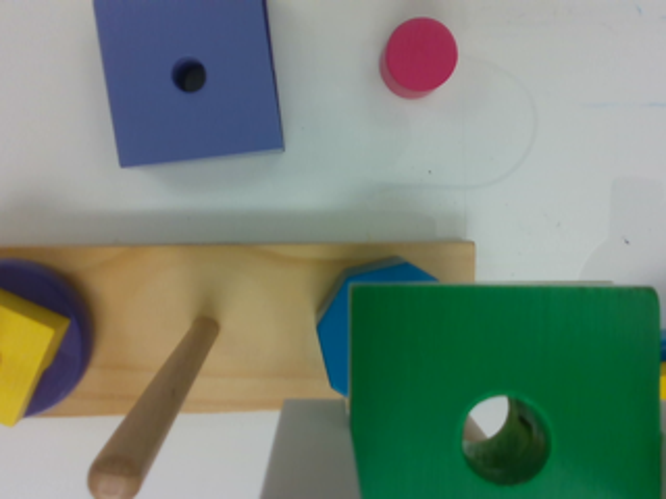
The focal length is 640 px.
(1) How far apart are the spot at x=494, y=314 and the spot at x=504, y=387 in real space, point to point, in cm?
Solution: 1.2 centimetres
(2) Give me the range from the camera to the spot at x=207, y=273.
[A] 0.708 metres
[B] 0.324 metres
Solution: B
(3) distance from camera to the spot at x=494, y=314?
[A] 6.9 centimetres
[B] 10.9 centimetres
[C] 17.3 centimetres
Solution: B
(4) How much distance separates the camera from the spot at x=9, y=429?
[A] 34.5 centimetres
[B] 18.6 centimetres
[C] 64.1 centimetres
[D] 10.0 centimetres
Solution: A
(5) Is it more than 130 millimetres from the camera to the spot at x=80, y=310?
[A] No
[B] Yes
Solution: B
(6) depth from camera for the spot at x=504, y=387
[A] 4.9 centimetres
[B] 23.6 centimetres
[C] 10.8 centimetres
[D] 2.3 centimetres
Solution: C
